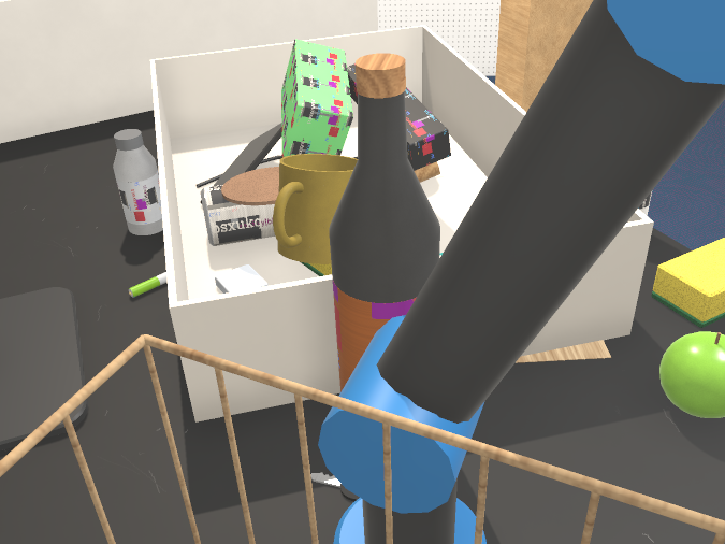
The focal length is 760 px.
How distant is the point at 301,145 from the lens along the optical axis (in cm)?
83.5

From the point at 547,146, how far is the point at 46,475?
484mm

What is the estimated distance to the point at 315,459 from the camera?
591 millimetres

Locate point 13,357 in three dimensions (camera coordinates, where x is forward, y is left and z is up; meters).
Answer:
(0.692, 0.325, -0.079)

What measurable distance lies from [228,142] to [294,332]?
556 mm

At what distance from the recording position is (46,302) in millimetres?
763

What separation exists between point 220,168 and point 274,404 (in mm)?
471

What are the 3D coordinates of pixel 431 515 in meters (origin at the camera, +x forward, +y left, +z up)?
(0.432, -0.039, -0.140)

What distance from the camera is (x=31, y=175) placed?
1.032 meters

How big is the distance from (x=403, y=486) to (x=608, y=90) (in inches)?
8.99

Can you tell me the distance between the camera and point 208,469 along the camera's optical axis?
0.586 meters

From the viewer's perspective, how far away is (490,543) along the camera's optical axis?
52.3 cm

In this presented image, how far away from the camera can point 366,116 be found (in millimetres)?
460

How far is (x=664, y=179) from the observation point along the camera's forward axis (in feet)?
7.979

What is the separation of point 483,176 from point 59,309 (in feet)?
1.744

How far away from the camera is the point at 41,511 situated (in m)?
0.557

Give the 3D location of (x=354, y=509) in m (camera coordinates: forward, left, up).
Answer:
(0.508, 0.005, -0.160)
